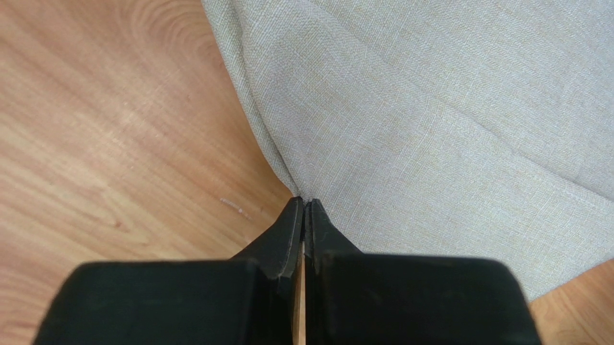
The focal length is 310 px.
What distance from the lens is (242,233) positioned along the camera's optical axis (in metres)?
0.16

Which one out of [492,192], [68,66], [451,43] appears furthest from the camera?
[492,192]

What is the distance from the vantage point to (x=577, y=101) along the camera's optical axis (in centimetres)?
18.6

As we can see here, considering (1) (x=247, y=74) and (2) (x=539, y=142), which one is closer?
(1) (x=247, y=74)

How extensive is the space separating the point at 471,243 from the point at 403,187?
0.06m

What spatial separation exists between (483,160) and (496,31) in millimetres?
71

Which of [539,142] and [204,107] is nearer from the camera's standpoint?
[204,107]

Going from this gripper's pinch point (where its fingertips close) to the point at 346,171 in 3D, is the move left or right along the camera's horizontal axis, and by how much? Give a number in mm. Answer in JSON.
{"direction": "right", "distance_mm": 23}

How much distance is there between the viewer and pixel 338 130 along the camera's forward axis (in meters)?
0.16

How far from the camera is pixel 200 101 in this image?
140 millimetres

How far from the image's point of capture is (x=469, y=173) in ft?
0.59

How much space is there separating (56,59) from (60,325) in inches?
5.32

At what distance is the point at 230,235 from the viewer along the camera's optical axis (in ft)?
0.51

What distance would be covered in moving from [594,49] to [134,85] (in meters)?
0.25

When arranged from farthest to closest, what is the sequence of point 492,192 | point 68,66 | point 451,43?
1. point 492,192
2. point 451,43
3. point 68,66

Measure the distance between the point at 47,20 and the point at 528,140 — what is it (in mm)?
249

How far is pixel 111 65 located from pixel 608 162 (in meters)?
0.29

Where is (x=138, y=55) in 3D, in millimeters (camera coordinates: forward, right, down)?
(130, -70, -49)

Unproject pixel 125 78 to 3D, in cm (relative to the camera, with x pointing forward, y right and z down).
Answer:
(13.1, -7.6, -4.0)

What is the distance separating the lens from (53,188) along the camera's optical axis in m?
0.13

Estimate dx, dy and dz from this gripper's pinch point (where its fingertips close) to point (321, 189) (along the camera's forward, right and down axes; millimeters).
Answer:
(9, 10, -8)

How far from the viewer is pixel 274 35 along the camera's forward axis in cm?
13.7

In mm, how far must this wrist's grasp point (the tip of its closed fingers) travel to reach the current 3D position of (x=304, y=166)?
20

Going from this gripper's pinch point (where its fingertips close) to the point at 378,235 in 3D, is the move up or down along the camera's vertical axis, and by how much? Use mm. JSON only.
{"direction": "down", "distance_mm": 19}

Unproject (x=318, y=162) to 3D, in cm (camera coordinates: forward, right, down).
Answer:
(15.6, 0.8, -0.5)

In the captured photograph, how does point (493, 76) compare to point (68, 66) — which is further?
point (493, 76)

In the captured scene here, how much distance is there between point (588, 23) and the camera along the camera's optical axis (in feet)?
0.58
